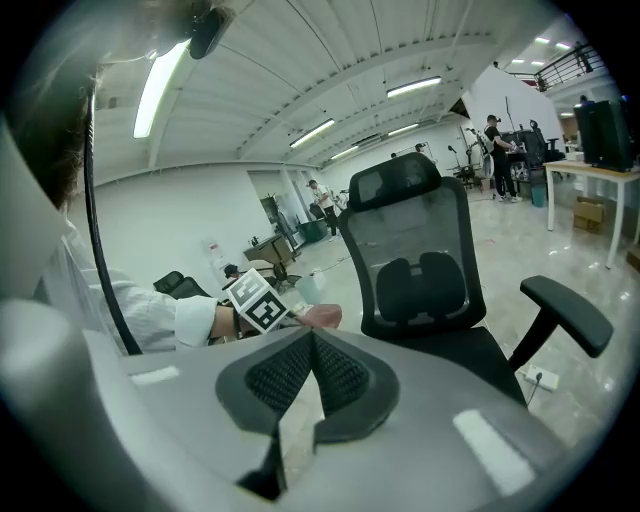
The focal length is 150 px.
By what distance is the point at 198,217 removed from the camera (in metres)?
2.394

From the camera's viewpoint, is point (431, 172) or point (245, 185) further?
point (245, 185)

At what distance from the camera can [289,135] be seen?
3.338m

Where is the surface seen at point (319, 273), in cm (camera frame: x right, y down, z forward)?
(6.9, 34.4, 250.4)

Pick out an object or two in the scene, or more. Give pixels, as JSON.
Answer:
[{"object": "white sleeve", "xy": [150, 315]}]

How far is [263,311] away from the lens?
0.798ft

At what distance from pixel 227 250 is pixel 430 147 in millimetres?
6461

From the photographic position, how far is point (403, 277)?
0.524m

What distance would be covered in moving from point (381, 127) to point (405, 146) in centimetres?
106.9

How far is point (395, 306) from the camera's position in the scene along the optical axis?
1.738 feet

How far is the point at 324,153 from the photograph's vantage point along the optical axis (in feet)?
17.118

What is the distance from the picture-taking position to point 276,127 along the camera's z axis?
2.480 meters

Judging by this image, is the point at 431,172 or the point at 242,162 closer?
the point at 431,172

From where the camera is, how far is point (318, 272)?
257.2 centimetres

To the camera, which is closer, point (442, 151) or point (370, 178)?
point (370, 178)

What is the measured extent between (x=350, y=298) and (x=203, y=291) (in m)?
1.759

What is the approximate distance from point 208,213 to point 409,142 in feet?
20.962

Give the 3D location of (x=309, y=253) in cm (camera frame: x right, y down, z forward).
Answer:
(-15.2, 1.5, 390.4)
